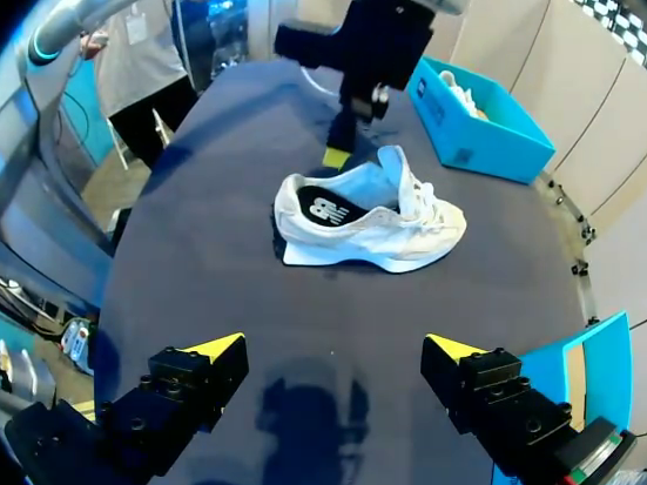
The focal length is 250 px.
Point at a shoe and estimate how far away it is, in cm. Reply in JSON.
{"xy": [366, 224], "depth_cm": 27.5}
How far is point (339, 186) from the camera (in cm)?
32.2
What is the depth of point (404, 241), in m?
0.32
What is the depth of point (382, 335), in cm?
31.1
